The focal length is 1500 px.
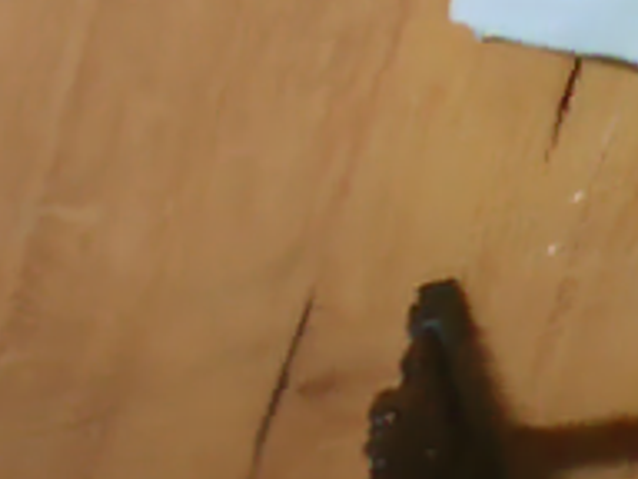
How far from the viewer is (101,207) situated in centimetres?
55.0

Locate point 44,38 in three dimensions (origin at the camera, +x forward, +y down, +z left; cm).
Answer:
(53.0, -6.9, 9.3)

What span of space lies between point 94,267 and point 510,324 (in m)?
0.154

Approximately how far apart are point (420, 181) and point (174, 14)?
0.326 feet

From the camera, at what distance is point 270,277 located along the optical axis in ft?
1.765

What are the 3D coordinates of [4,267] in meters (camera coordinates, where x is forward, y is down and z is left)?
(0.574, 0.010, 0.114)

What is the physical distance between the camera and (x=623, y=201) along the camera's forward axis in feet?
1.585

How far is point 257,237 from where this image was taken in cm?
53.4

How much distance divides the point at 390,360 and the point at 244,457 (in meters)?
0.074

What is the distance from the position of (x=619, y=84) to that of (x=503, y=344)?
104 mm

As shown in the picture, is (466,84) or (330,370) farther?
(330,370)

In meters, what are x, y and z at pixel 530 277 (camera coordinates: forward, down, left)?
(0.505, 0.013, -0.071)

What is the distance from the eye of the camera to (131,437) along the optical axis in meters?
0.585

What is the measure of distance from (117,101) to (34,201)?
54 mm

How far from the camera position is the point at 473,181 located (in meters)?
0.498

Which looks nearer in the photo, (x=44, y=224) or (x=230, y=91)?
(x=230, y=91)

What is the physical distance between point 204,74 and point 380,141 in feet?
0.211

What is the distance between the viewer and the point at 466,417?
51.0cm

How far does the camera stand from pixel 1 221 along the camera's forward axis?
1.858 ft

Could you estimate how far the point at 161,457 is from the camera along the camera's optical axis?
0.585m

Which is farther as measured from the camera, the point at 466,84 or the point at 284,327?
the point at 284,327
